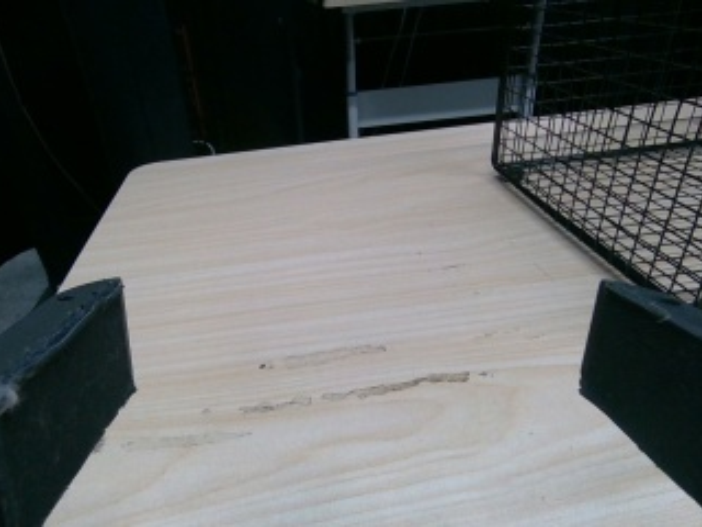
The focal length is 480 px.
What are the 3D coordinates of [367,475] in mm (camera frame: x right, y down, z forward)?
(5, 73, 164)

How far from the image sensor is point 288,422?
18.4cm

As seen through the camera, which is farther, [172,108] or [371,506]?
[172,108]

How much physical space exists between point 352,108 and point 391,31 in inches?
17.40

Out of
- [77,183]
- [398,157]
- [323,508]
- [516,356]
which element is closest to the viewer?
[323,508]

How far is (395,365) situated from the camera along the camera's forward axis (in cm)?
21.0

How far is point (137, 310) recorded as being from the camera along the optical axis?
0.25 metres

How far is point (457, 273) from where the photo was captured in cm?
27.1

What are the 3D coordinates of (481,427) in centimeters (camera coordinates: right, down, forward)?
(4.8, 6.1, 18.0)

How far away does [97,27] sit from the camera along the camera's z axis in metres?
0.88

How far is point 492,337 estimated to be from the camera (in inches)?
8.81

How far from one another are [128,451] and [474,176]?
0.32 metres

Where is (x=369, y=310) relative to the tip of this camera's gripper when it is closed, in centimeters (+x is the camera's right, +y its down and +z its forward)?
(0.8, 1.7, 13.1)

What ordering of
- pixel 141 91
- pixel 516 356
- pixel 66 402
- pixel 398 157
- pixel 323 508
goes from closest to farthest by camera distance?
pixel 66 402 → pixel 323 508 → pixel 516 356 → pixel 398 157 → pixel 141 91

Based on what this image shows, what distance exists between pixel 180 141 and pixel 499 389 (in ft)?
3.28

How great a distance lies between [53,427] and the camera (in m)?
0.06

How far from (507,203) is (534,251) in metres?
0.07

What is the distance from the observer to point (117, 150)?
3.270ft

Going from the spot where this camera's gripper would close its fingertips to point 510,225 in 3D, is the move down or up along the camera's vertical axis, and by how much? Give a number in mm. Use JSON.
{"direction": "up", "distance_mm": 32}

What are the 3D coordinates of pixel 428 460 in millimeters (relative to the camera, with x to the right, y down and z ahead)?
(27, 69, 169)

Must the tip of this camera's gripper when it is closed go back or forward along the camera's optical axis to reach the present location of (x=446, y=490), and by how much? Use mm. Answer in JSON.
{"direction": "forward", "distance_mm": 45}

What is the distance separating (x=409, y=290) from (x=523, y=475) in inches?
4.46

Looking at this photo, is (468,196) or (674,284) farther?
(468,196)

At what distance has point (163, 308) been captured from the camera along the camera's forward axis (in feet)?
0.83

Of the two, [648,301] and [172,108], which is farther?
[172,108]

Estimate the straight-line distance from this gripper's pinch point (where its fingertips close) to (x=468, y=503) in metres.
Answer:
0.09

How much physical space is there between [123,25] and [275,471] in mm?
995
